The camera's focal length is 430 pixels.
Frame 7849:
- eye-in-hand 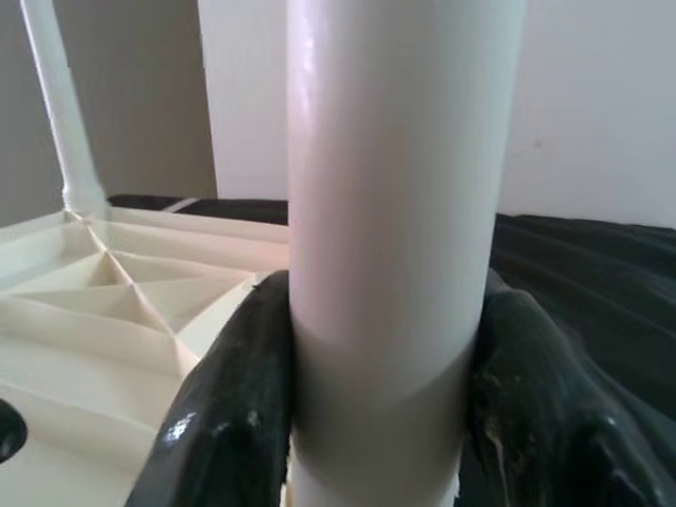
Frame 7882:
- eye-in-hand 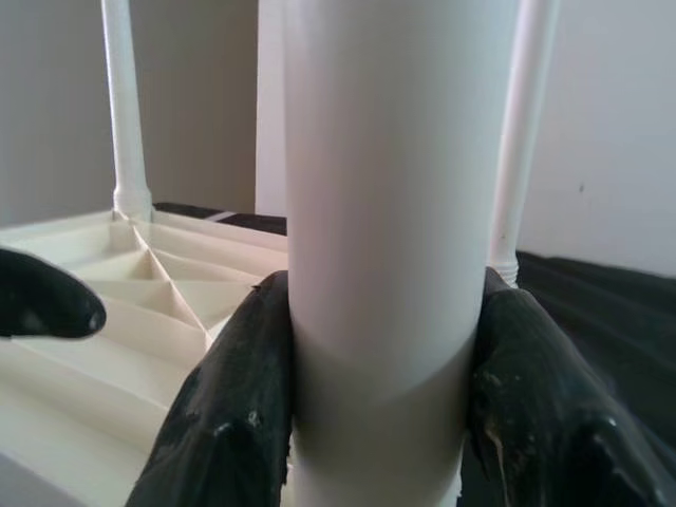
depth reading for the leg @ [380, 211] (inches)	2.3
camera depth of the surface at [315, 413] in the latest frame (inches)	2.8
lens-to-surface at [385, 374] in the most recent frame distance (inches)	2.6
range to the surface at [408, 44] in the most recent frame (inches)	2.2
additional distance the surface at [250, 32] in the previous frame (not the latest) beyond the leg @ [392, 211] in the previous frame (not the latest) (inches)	20.4
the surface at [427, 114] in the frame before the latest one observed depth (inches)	2.2
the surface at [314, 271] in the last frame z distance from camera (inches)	2.6
